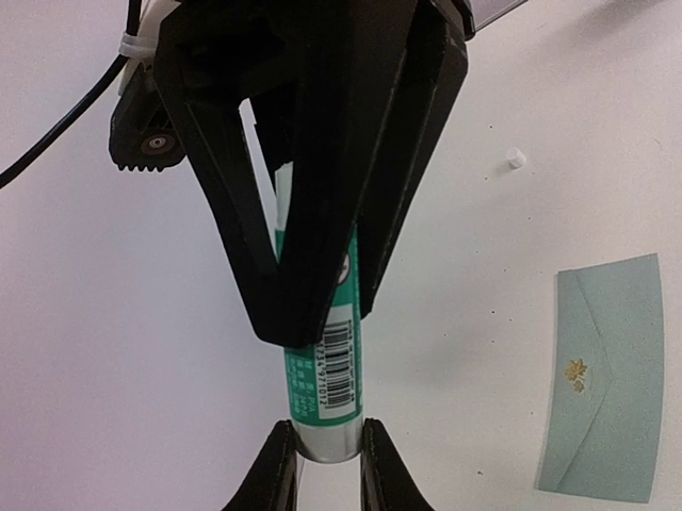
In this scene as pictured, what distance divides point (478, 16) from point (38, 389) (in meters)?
1.011

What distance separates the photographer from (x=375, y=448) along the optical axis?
0.246 ft

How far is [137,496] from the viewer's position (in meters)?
0.420

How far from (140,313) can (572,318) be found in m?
0.571

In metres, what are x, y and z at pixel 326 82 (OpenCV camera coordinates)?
(-0.001, -0.026, 0.053)

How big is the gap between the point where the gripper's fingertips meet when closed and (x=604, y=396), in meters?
0.295

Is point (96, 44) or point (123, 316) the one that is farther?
point (96, 44)

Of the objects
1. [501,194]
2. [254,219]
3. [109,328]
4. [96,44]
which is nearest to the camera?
[254,219]

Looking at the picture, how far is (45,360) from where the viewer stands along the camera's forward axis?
401 millimetres

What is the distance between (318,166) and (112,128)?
0.120 meters

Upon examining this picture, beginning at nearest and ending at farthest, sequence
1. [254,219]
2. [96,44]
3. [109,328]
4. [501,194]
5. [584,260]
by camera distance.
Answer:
[254,219] < [584,260] < [501,194] < [109,328] < [96,44]

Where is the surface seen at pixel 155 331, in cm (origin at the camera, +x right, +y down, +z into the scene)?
(-27.4, 12.8, 50.9)

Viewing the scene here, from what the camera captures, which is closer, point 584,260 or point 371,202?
point 371,202

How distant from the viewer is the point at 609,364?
24.9cm

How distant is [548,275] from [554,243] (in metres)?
0.036

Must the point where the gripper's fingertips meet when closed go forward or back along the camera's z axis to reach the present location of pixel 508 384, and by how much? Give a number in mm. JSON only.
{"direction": "forward", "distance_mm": 239}

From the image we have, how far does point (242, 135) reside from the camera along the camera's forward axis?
0.086m

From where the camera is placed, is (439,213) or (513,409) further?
(439,213)

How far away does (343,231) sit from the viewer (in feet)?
0.218

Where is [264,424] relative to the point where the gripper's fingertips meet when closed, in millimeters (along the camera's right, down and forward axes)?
(-114, 249, 475)

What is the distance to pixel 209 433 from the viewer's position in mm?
514

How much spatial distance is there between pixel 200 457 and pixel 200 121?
584 millimetres

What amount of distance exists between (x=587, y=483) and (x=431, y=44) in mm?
356

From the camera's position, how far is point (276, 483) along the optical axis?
0.063 meters

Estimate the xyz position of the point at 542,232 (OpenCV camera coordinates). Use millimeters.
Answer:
(238, -18, 361)

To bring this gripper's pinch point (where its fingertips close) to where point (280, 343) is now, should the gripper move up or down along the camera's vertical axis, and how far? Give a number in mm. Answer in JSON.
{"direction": "up", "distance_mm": 32}

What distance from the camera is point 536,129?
16.02 inches
